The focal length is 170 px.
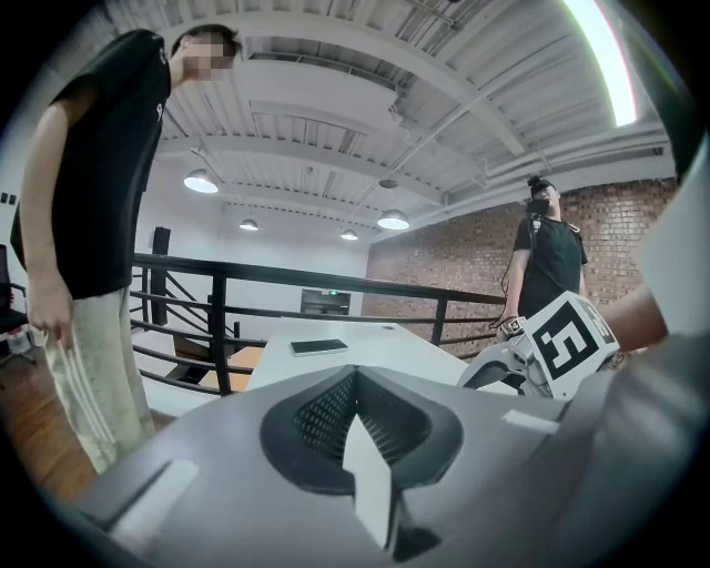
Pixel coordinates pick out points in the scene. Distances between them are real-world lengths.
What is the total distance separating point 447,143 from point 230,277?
2681 mm

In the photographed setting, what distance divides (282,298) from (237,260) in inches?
81.45

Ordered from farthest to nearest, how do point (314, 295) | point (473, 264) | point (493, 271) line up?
point (314, 295)
point (473, 264)
point (493, 271)

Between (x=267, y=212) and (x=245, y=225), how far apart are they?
1.501 metres

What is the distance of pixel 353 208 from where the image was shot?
455.7 centimetres

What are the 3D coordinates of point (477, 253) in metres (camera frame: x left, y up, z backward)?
(-1.992, 0.481, -2.352)

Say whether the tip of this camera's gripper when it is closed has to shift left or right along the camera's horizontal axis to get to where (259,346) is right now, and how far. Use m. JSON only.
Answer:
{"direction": "left", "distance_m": 0.526}

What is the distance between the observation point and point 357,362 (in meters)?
0.429

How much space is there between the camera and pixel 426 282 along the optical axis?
11.388 ft

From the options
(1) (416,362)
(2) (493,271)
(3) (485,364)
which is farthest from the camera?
(2) (493,271)

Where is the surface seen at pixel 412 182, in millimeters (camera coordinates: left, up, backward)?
(-1058, 1867, -2747)

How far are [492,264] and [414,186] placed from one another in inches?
75.04

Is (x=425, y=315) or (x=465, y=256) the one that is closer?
(x=465, y=256)

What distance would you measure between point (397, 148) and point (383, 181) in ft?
2.004

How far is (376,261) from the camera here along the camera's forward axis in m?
5.955

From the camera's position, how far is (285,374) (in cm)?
32.1

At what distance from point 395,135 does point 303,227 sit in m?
4.611

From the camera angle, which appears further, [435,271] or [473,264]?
[435,271]

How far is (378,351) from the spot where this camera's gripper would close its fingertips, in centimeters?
44.5

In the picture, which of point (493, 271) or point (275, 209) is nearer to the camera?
point (493, 271)

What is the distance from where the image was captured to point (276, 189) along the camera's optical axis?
3.845m

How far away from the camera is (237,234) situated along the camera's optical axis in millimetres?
4970

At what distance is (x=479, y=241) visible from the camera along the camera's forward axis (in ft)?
7.618

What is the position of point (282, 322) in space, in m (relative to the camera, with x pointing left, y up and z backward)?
(0.307, -0.166, -0.666)

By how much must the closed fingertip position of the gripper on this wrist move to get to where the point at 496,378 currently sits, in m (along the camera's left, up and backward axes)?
(-0.203, -0.090, -0.076)

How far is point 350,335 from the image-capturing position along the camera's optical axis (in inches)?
24.91

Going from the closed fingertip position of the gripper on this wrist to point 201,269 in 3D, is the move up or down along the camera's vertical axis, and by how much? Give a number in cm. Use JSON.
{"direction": "up", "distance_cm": 12.4}
